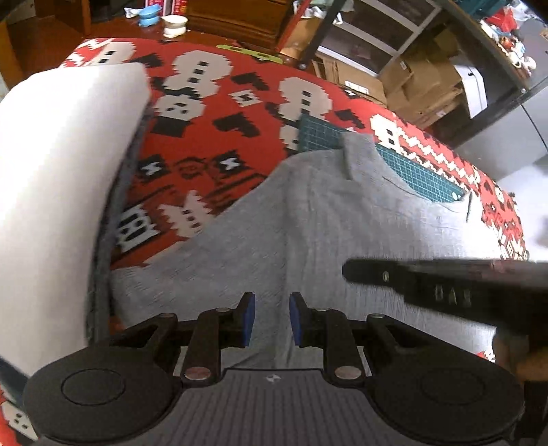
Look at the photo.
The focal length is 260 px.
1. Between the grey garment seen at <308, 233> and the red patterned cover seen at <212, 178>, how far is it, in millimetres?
Roughly 92 mm
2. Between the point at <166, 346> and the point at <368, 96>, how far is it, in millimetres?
Roughly 1327 mm
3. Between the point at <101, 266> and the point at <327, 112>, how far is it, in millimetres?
Roughly 283 mm
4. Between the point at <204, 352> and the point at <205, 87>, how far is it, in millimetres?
Roughly 260 mm
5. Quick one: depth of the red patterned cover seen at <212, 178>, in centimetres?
Roughly 20.7 cm
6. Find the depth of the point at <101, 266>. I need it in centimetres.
Roughly 14.3 cm
